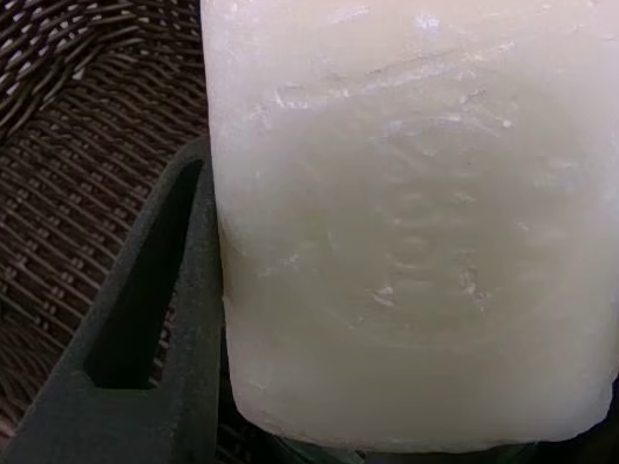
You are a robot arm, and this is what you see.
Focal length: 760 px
range the surface at (455,311) to the surface at (80,285): 18 centimetres
more remote of the surface at (167,54) and the surface at (455,311): the surface at (167,54)
larger camera distance the surface at (483,339) or the surface at (203,129): the surface at (203,129)
depth order the surface at (80,285) vs the surface at (297,203) - farther: the surface at (80,285)
estimated 3D distance, the surface at (526,404) to the surface at (203,129): 21 centimetres
the surface at (526,404) camera range: 11 centimetres
the surface at (297,203) ↔ the surface at (167,54) distance: 24 centimetres
